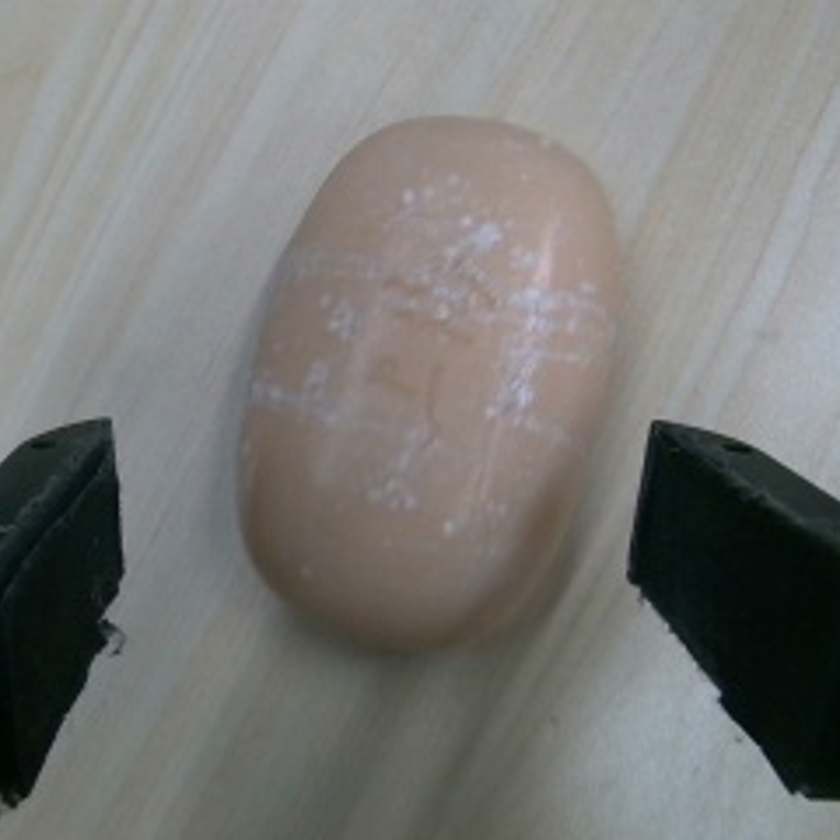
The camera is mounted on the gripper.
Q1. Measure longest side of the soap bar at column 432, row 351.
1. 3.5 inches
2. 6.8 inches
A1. 1

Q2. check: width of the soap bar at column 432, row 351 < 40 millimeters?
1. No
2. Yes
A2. 1

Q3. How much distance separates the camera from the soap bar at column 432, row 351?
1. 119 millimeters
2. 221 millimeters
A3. 1

